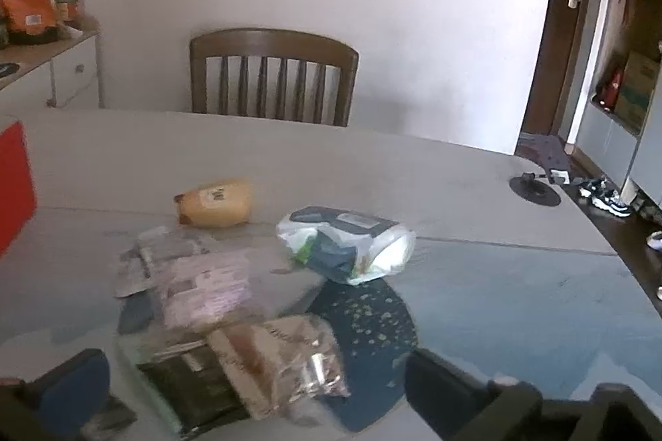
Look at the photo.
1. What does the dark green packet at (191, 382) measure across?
0.042 meters.
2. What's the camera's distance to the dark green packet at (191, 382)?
0.303 meters.
